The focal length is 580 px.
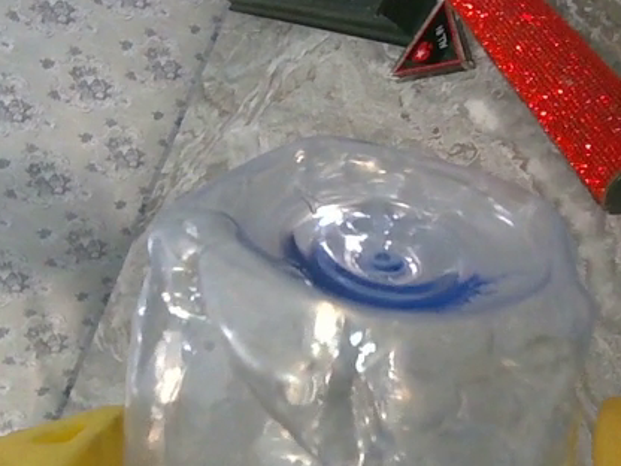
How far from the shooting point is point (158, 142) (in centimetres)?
72.3

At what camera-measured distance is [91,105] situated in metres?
0.674

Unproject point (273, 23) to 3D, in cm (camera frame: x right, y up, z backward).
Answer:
(-3.6, 20.9, -57.8)

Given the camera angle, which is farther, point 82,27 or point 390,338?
point 82,27

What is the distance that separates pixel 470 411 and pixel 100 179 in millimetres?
671

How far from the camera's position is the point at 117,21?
26.45 inches

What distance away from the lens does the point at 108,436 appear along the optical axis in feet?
0.278

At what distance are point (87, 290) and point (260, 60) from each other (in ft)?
1.130

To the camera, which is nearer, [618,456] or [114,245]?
[618,456]

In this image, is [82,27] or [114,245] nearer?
[82,27]

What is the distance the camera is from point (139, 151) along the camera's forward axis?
0.713 metres

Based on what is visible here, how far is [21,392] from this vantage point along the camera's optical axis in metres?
0.691

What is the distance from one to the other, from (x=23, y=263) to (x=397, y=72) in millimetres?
486

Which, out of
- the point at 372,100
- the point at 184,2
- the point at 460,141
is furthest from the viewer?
the point at 184,2

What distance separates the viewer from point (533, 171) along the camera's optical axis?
0.948 ft

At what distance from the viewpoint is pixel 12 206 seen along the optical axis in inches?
25.60

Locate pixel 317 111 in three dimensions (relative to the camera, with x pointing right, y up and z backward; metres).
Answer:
(0.006, 0.098, -0.465)

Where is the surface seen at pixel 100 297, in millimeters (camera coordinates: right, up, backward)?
(-247, -76, -721)

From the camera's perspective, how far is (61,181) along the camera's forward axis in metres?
0.672

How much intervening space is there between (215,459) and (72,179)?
25.50 inches

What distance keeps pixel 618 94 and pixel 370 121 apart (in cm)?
19.7

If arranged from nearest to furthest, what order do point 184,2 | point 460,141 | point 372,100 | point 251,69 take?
point 460,141, point 372,100, point 251,69, point 184,2

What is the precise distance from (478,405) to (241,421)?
3.5 centimetres
